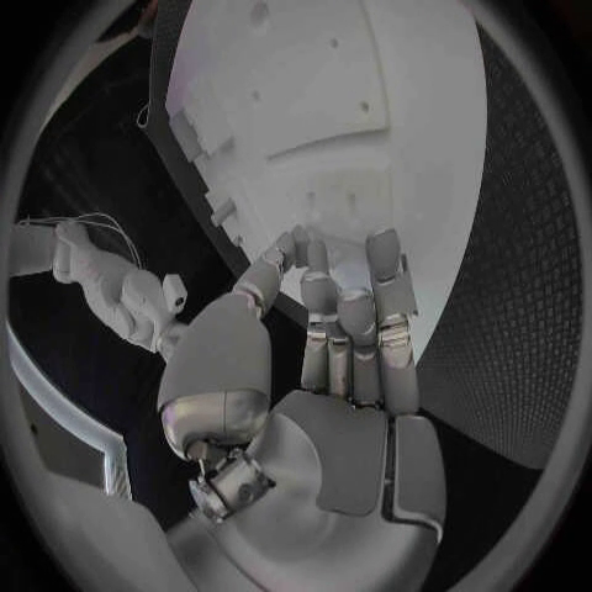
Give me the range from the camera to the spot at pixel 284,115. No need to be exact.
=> 9 cm
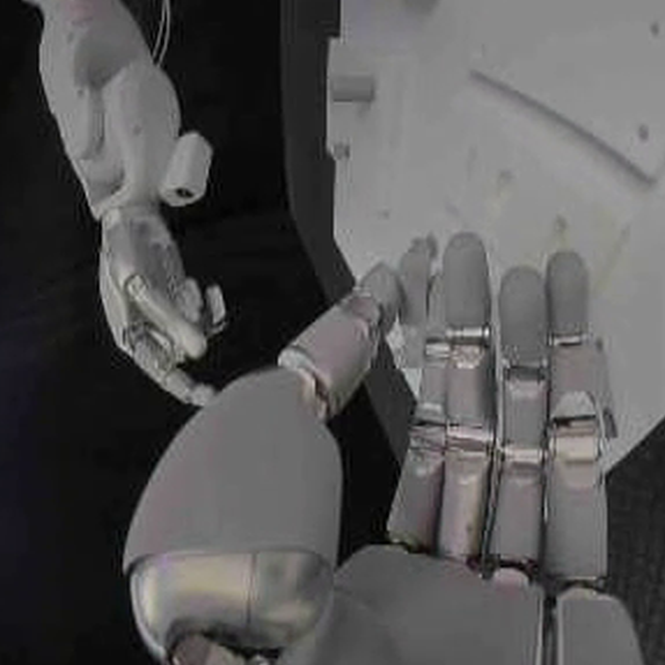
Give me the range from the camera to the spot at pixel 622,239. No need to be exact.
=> 9 cm
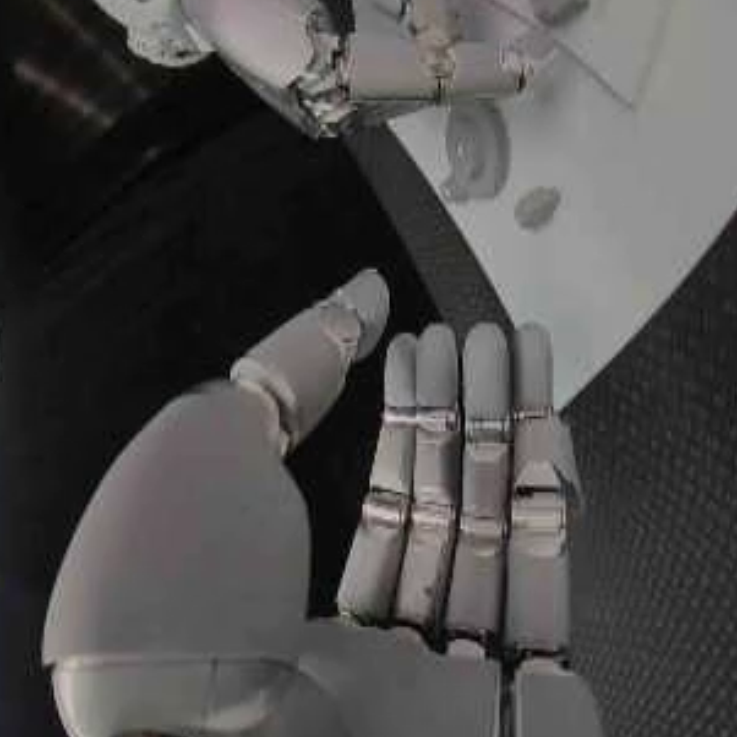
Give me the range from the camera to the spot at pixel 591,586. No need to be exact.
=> 22 cm
